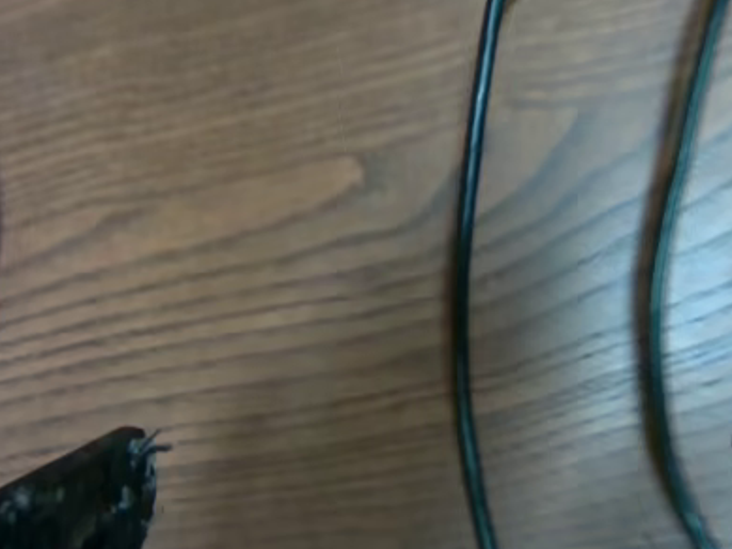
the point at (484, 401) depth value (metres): 0.168
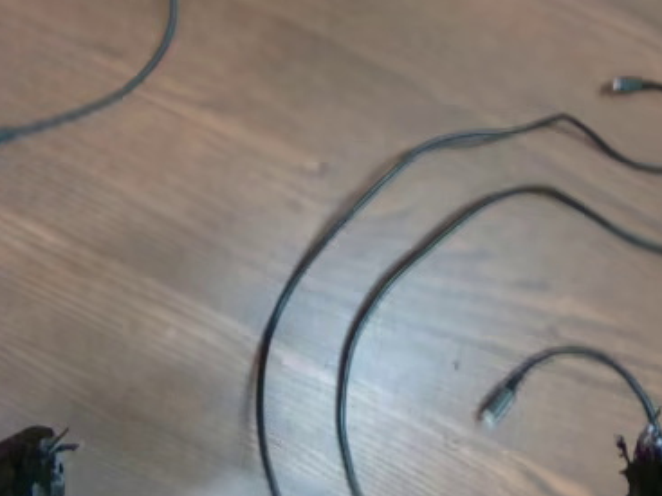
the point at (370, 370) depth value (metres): 0.380
